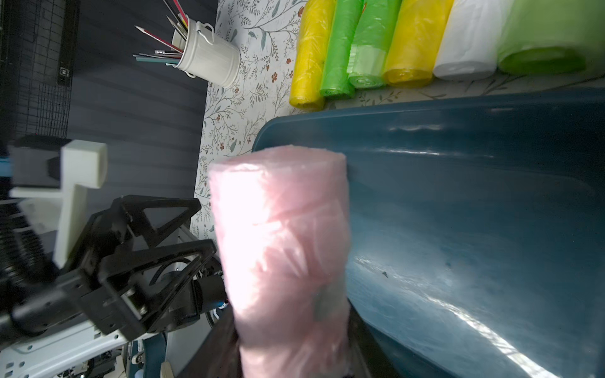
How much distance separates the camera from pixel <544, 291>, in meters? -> 0.159 meters
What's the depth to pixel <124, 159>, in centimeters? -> 56.8 centimeters
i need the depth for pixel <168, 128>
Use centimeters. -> 62.4 centimeters
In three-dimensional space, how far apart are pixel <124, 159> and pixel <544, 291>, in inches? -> 30.5 inches
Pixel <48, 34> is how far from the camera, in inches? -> 13.8 inches
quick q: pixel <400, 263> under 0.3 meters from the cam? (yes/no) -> Yes
